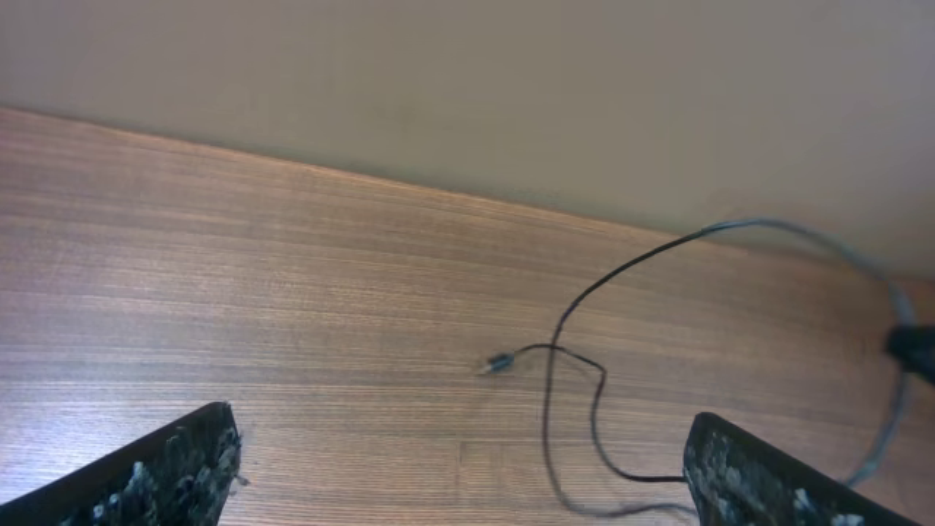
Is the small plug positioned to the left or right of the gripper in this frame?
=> Easy: right.
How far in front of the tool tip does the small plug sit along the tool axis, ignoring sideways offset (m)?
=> I'd say 0.291 m.
